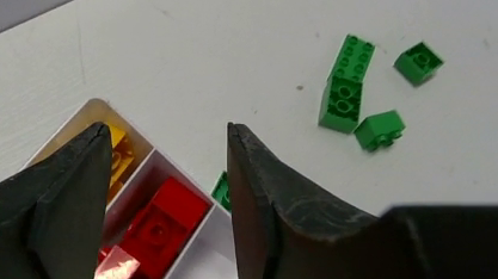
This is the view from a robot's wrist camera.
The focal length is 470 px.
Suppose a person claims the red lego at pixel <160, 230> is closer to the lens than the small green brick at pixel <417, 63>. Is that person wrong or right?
right
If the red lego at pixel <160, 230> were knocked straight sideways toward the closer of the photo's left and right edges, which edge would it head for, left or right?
left
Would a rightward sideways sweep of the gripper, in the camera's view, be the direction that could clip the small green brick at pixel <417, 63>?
yes
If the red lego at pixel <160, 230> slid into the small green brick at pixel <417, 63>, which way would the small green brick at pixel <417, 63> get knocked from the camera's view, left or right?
right
